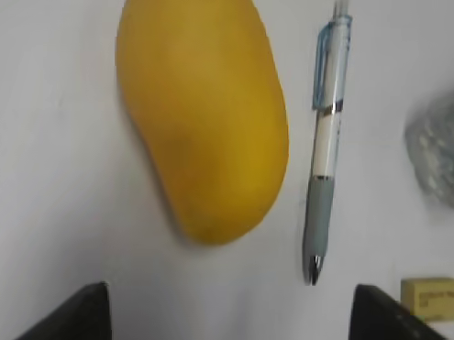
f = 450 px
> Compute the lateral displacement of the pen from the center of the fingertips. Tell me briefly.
My estimate is 5.0 cm right.
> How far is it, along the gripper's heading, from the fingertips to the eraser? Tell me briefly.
Roughly 10.7 cm ahead of the tips.
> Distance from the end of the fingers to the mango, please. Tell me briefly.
My estimate: 7.8 cm.
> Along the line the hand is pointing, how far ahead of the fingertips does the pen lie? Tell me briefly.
Around 12.0 cm forward.
